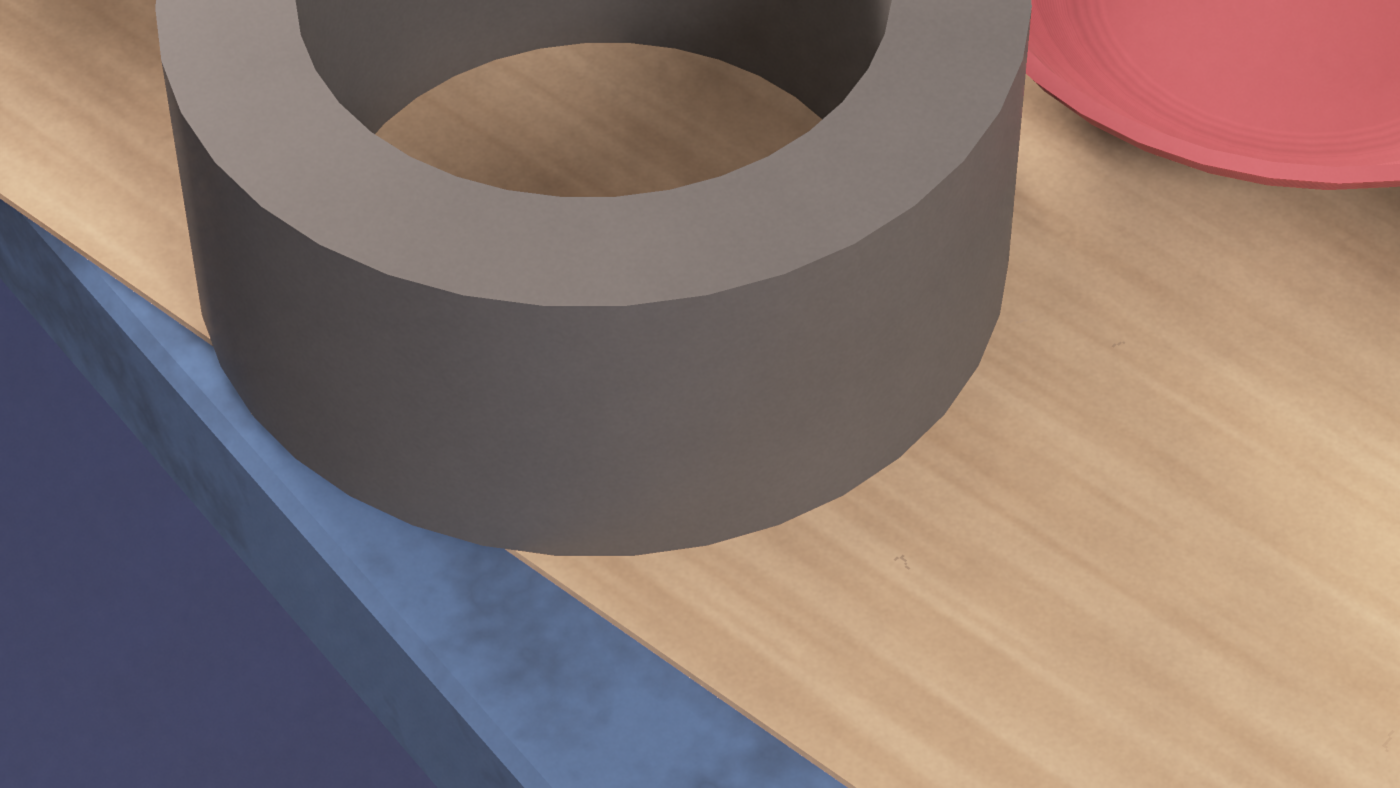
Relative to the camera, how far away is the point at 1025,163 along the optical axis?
51.7 cm

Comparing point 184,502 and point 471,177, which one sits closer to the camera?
point 471,177

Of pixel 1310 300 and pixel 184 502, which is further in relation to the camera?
pixel 184 502

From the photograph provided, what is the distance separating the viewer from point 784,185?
1.469ft

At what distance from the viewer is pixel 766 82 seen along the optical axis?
1.729 feet

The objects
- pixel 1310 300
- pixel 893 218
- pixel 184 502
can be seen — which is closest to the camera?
pixel 893 218

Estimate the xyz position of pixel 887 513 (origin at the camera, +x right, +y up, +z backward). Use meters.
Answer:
(0.024, -0.015, -0.476)

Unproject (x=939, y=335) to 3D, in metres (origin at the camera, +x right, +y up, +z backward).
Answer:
(0.031, 0.007, -0.472)

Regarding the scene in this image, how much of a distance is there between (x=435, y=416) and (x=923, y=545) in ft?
0.215

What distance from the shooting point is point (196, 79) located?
1.509 feet

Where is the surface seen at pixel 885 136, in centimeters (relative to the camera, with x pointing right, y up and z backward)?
(2.3, 3.2, -45.3)

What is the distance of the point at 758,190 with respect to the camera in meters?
0.447

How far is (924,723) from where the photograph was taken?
1.493 ft

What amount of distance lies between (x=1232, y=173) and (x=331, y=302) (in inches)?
4.88

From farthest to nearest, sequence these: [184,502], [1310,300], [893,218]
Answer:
[184,502]
[1310,300]
[893,218]

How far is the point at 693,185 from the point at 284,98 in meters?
0.053

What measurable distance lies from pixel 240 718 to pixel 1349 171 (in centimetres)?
107.8

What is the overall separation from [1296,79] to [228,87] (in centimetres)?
15.6

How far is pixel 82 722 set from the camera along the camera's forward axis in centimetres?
151.7

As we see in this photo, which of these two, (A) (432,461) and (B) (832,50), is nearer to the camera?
(A) (432,461)

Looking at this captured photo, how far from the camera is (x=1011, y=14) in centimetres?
46.7

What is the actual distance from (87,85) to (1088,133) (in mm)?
142

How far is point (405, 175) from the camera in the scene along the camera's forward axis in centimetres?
44.9
